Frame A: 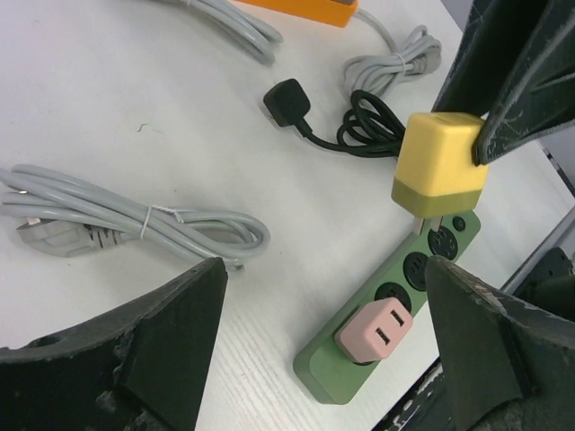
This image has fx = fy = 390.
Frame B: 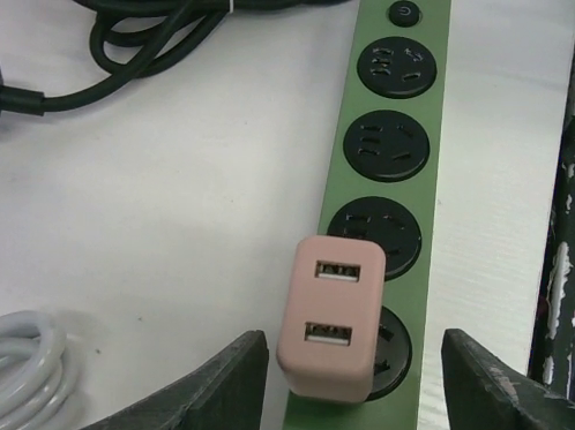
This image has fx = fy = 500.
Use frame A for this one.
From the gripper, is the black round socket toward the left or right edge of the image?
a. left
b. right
b.
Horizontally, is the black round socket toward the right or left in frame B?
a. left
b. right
b.
